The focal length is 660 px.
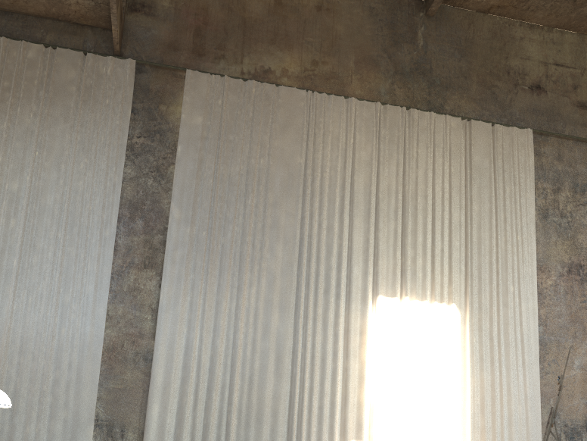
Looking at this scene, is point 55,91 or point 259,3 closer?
point 55,91

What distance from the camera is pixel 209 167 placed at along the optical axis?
43.6 feet

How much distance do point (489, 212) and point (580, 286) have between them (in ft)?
8.62

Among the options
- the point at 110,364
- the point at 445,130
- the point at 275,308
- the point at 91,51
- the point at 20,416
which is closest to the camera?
the point at 20,416

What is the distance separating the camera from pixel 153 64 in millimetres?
13900

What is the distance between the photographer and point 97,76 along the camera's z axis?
13515 millimetres

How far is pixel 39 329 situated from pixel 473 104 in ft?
33.8

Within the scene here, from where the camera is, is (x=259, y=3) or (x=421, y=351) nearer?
(x=421, y=351)

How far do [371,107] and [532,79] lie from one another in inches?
166

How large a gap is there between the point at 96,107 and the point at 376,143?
5.62 meters

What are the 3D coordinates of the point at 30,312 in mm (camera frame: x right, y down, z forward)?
(-4603, 1607, 11612)

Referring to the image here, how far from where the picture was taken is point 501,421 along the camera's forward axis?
41.6 ft

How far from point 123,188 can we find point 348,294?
4.77 m

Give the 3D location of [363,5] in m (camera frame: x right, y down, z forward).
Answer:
(1.56, -4.69, 15.64)

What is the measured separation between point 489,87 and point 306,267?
247 inches

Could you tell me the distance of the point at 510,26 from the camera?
1636 centimetres

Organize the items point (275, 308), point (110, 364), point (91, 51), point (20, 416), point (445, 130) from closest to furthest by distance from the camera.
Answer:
1. point (20, 416)
2. point (110, 364)
3. point (275, 308)
4. point (91, 51)
5. point (445, 130)

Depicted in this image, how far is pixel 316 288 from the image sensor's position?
42.3ft

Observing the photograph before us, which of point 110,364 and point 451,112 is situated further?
point 451,112

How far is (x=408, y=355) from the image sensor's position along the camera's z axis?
505 inches

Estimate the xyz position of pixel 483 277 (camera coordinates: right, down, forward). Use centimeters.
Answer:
(395, 118, 1372)

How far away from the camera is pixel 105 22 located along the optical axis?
1389 cm

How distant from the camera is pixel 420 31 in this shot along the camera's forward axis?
1575 cm
